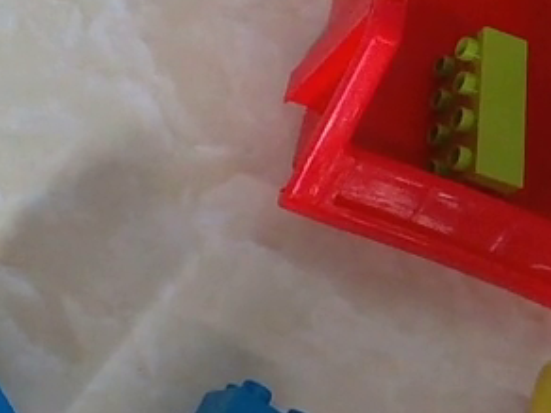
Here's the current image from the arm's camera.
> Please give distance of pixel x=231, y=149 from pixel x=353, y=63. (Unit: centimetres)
7.0cm
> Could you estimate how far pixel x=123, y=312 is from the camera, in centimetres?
24.7cm
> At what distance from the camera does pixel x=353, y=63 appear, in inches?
8.9in
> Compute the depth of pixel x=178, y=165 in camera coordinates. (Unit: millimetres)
270mm
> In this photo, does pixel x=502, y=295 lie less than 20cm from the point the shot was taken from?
No
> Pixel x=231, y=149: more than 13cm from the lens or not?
Yes
